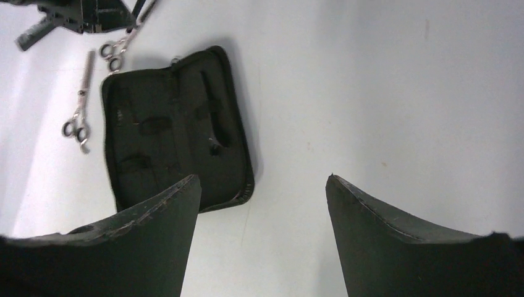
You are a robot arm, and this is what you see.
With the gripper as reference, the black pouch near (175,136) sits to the left.
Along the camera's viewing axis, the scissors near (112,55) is 419 millimeters out.
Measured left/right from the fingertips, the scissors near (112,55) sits 242 millimeters to the left.
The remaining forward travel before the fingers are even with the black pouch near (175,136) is 166 millimeters.
